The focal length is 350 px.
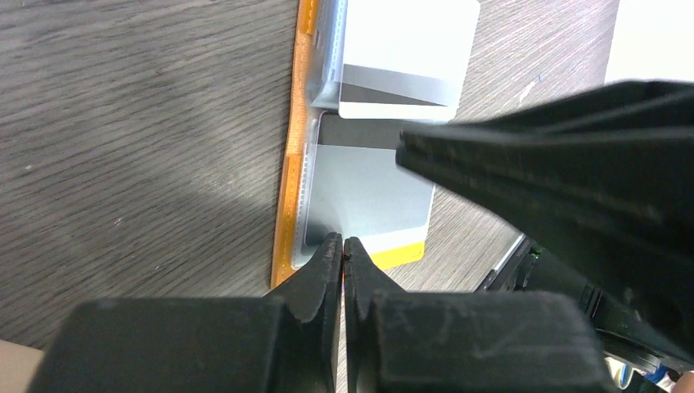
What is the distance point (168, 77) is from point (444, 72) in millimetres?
119

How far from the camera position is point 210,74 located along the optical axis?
0.105 metres

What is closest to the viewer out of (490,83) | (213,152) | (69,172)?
(69,172)

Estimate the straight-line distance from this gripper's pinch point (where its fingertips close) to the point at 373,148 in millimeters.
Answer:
42

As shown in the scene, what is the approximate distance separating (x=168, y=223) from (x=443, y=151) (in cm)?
8.6

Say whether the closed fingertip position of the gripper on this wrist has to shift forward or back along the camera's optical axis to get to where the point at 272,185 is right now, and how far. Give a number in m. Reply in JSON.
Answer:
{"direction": "back", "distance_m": 0.018}

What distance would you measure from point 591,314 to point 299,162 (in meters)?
0.321

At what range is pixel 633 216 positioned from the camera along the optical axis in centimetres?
7.3

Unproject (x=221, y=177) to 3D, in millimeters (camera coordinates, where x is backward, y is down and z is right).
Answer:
(-116, -7, -41)

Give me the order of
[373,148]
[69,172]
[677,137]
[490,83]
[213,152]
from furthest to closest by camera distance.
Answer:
[490,83] → [373,148] → [213,152] → [69,172] → [677,137]

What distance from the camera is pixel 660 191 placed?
6.8cm

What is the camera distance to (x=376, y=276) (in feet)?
0.310

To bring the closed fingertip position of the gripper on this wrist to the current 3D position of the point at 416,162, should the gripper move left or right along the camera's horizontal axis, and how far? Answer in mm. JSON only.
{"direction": "right", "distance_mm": 25}

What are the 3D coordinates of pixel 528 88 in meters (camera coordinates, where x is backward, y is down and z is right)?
(-0.287, -0.090, 0.148)

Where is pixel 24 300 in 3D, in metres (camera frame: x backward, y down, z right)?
(-0.087, 0.025, -0.080)

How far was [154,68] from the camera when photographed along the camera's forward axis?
9.4cm

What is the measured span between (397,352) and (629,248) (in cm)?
7.0

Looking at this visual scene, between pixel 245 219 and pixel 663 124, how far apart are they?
0.127 meters

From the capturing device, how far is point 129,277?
103 millimetres

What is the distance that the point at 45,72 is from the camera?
7.9cm

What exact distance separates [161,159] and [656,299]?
4.91 inches

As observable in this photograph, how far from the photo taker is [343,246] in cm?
13.0

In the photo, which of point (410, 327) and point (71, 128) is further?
point (71, 128)

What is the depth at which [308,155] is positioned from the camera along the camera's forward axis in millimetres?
133

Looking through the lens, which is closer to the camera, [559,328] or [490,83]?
[559,328]

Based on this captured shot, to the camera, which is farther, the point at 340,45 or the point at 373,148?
the point at 373,148

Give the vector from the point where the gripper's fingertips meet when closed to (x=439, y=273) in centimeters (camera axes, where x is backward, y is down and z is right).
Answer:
(-10.4, 3.6, 6.9)
